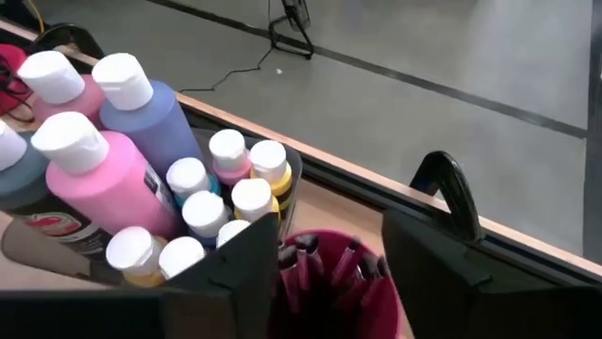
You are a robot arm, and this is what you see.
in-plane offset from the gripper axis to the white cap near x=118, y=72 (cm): 13 to the left; 5 up
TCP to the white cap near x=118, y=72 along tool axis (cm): 10
